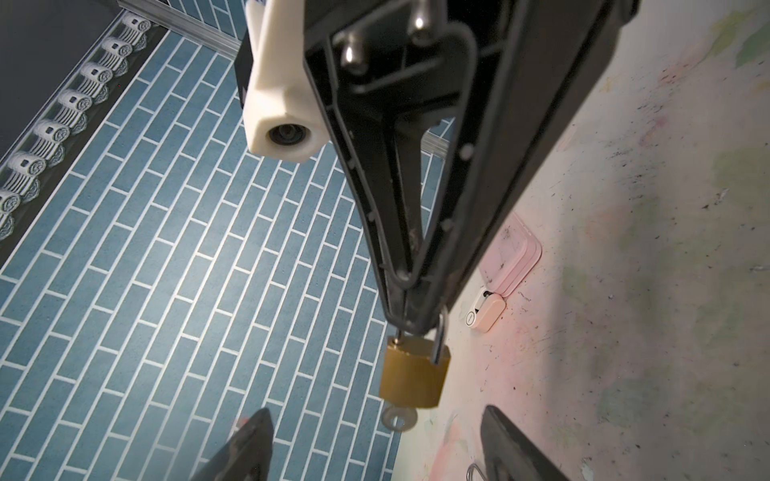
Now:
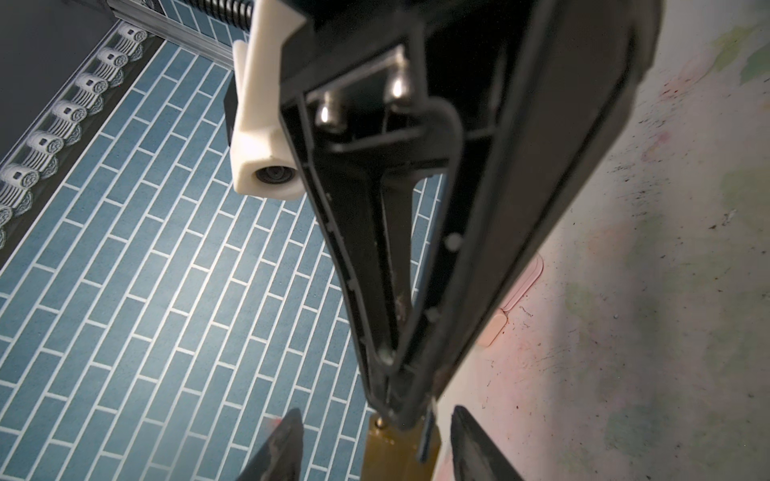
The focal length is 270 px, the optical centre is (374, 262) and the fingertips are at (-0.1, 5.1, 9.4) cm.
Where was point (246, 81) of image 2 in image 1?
[263, 37]
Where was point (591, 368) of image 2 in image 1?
[586, 347]
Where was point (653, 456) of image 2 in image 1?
[643, 426]
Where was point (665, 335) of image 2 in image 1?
[657, 312]
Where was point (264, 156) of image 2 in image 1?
[279, 113]
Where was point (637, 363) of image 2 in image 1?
[630, 340]
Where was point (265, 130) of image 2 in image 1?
[280, 88]
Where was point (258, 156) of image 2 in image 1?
[273, 113]
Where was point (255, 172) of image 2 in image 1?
[269, 131]
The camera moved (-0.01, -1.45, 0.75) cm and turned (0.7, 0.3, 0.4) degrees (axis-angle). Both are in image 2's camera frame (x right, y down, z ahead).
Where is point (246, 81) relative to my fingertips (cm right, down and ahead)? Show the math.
Same point in image 1: (263, 37)
Lens distortion: small, but non-square pixels can throw off triangulation
Depth by eye: about 8.8 cm
Right of the camera: about -4.2 cm
Down from the camera: about -5.6 cm
Offset = (right, down, depth) - fingertips = (-4.2, -5.6, 8.8) - (-0.1, 5.1, 9.4) = (-4.1, -10.7, -0.6) cm
Would closing now pinch that exact spot? no
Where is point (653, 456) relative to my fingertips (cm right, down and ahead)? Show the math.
Same point in image 1: (643, 426)
Lens distortion: small
With the camera's turn undone = (643, 426) rotated by (-0.7, -0.3, -0.4) degrees = (643, 428)
Shift in y = 428 - 456 = -28 px
Pixels from centre = 428 - 262 = 166 px
Depth = (focal length * move down - pixels from centre * move ahead) / shift = (270 * (-1.45) - 166 * 0.75) / (-28) = (-391.5 - 124.5) / (-28) = -516 / (-28) = 18.4 cm
Right of the camera: about 19.2 cm
Down from the camera: about 12.3 cm
Offset = (right, down, depth) - fingertips = (19.2, 12.3, 18.4) - (-0.1, 5.1, 9.4) = (19.3, 7.2, 9.0) cm
Would closing now pinch that exact spot? no
